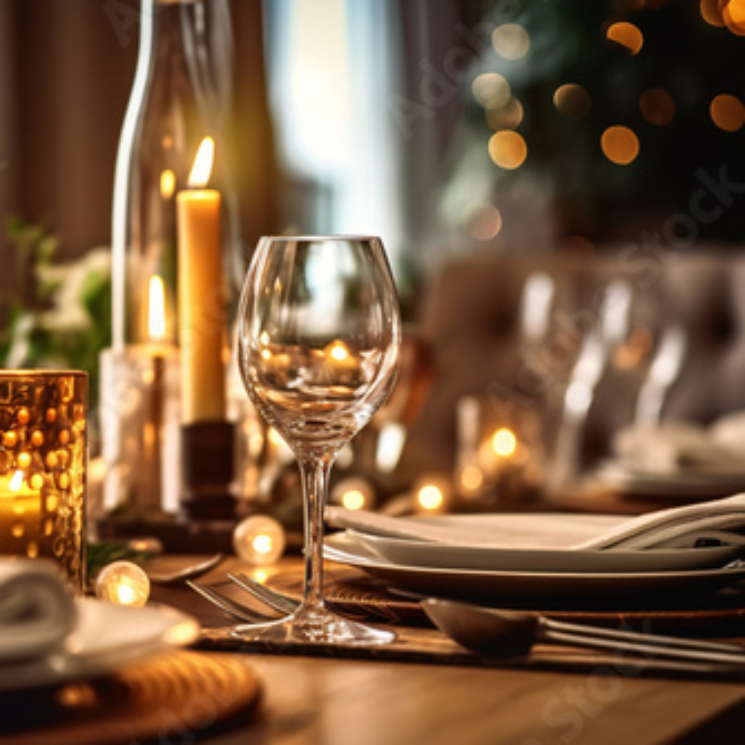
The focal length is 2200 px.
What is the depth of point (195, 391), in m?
1.579
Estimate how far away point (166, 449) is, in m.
1.612
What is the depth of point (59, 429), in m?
1.161
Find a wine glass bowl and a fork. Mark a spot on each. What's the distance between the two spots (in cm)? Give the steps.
Wine glass bowl: pixel (317, 384), depth ≈ 112.7 cm
Fork: pixel (291, 603), depth ≈ 119.2 cm
Gap across the image ≈ 11.9 cm
Depth gap = 119.2 − 112.7 = 6.5 cm
Distance = √(gap across the image² + depth gap²) = √(11.9² + 6.5²) = 13.6 cm
